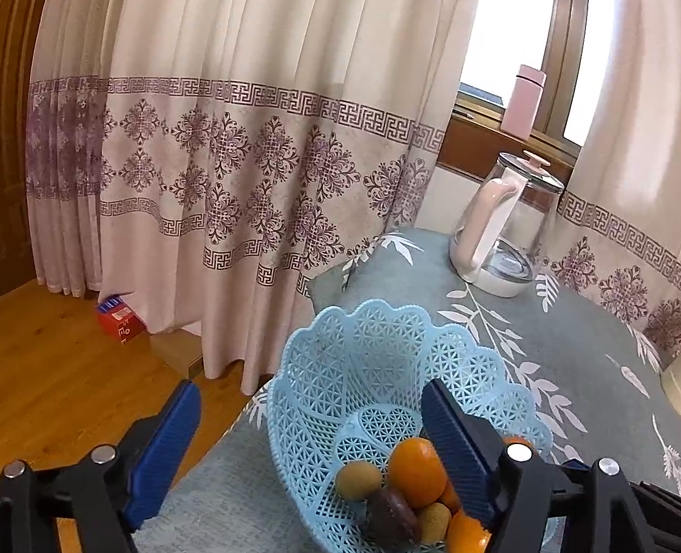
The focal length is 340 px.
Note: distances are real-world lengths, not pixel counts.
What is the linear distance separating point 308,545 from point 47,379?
1.180 m

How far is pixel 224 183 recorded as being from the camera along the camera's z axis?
2.310 feet

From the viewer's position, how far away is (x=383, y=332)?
0.857 feet

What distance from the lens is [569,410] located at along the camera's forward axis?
11.68 inches

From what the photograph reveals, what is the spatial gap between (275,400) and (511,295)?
0.425m

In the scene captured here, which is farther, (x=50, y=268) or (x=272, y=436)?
(x=50, y=268)

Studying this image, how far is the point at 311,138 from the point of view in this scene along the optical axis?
0.664 meters

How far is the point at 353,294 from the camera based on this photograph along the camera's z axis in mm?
366

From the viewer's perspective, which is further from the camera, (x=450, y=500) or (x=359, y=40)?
(x=359, y=40)

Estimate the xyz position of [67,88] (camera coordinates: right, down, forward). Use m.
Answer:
(-0.882, -0.655, 0.735)

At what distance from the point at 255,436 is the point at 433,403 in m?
0.148

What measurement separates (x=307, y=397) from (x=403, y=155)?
53.2 centimetres

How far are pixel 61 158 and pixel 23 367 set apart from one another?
2.495 ft

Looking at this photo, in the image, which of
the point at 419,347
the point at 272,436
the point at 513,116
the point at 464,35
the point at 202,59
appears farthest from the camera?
the point at 202,59

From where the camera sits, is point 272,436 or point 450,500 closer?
point 272,436

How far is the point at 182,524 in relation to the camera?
13.9 cm

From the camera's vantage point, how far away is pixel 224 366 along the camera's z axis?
1.016 meters

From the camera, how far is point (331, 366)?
23.0 centimetres

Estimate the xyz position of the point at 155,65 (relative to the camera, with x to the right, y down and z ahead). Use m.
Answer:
(-0.501, -0.611, 0.730)

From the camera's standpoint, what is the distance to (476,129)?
60.5 centimetres

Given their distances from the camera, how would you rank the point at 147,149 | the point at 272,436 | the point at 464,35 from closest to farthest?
the point at 272,436, the point at 464,35, the point at 147,149

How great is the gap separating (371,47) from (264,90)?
24.0 centimetres

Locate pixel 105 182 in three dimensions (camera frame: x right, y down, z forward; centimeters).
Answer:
(-72.2, -30.7, 85.4)
